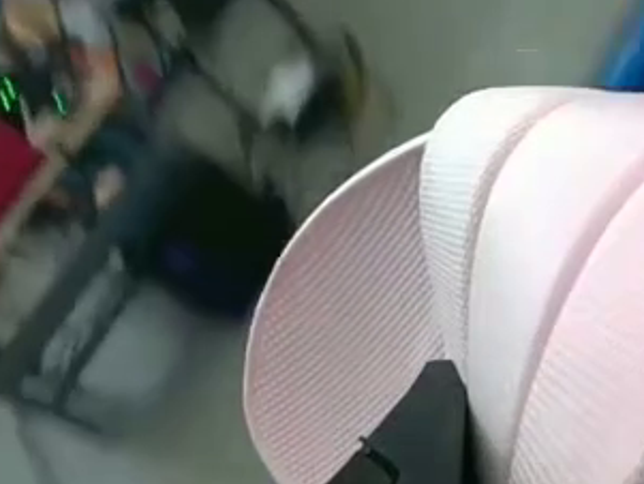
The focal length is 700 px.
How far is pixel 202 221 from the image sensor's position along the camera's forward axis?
263.9 centimetres

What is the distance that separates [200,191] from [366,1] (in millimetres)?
1567

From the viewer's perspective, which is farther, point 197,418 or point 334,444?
point 197,418

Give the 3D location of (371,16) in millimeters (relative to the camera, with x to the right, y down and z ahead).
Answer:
(251, -1111, 3458)

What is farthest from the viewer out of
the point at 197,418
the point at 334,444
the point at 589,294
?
the point at 197,418

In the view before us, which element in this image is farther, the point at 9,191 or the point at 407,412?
the point at 9,191

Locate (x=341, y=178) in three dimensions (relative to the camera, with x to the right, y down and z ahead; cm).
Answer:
(8.5, -25.1, 280.8)

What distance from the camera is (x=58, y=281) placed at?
2.772 meters

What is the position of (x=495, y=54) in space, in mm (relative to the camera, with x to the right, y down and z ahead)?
(634, -683, 2498)

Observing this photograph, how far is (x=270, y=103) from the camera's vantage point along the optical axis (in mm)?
3402

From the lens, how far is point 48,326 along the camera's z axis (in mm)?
2819

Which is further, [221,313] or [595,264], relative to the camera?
[221,313]

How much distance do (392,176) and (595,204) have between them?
59 millimetres

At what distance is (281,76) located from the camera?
348.6 cm

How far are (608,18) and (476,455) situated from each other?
235.5 cm

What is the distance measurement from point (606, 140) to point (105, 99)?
9.237ft

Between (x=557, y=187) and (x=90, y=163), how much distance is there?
118.60 inches

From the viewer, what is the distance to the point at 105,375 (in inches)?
127.93

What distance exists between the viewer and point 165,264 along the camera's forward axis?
8.511 feet

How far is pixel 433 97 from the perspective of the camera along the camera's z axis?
264.0 cm

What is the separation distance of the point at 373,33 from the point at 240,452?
204.8cm

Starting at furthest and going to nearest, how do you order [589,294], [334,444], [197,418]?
[197,418] → [334,444] → [589,294]

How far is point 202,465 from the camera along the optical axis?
2.372 meters
